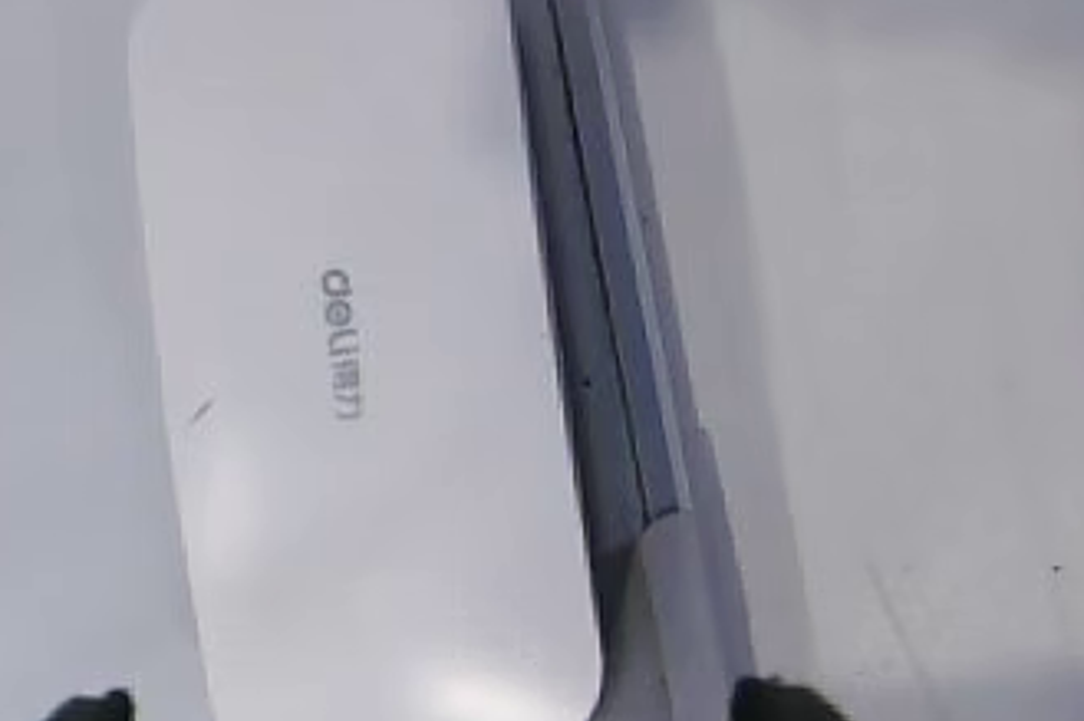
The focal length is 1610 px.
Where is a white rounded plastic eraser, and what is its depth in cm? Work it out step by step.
Location: (360, 396)
Endpoints: (162, 381), (550, 325)
Span in the image = √((550 - 162)² + (381 - 325)²) = 392 px
Actual span ≈ 6.0 cm
Distance = focal length × actual span / span in the image = 1610 × 6.0 / 392 = 24.6 cm
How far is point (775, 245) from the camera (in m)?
0.268
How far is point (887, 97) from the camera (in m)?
0.266
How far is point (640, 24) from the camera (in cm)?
27.4
